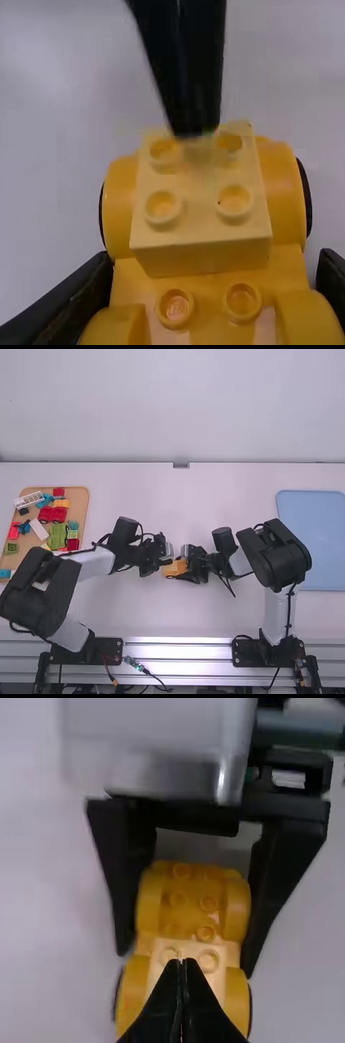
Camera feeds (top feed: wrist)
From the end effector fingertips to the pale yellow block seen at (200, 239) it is 29 mm.
